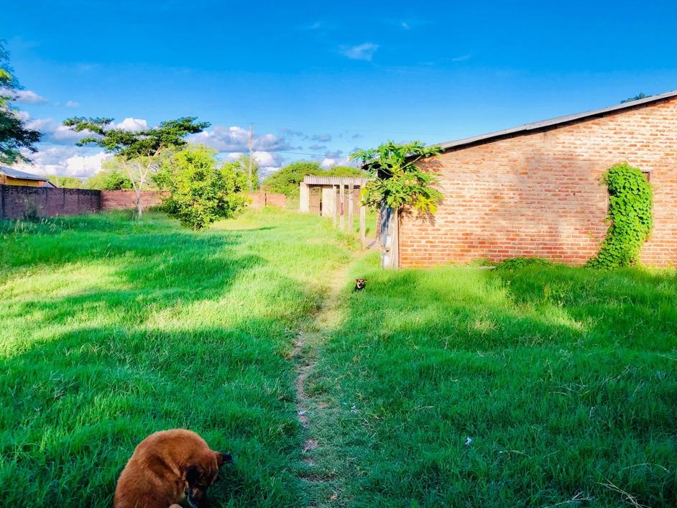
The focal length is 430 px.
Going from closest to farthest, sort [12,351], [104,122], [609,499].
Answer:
[609,499] < [12,351] < [104,122]

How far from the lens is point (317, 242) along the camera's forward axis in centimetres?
1474

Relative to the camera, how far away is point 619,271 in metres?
9.96

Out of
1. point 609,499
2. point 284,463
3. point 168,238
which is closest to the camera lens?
point 609,499

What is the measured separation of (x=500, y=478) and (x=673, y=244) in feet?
37.0

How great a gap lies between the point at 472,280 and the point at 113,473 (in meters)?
7.59

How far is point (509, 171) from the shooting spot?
35.2ft

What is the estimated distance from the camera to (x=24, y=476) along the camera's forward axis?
7.95ft

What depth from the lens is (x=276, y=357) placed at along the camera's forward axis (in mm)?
5352

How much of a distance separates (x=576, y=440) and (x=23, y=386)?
14.8 ft

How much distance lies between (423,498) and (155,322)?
4.49 meters

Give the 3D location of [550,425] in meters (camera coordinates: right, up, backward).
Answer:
(1.72, -1.39, -3.44)

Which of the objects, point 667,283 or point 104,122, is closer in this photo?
point 667,283

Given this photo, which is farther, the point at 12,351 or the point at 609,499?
the point at 12,351

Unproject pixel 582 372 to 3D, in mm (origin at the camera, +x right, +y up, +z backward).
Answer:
(2482, -1206, -4311)

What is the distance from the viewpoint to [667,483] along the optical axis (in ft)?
8.60

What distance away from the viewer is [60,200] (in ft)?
85.1

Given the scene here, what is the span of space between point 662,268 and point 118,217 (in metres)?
26.1

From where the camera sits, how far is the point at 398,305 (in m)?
7.36

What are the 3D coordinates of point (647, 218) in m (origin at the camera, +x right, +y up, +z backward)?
(7.76, 0.89, -10.65)

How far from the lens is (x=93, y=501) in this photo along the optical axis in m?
2.44

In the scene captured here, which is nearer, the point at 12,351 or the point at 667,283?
the point at 12,351

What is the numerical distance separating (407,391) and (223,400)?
1.80 metres
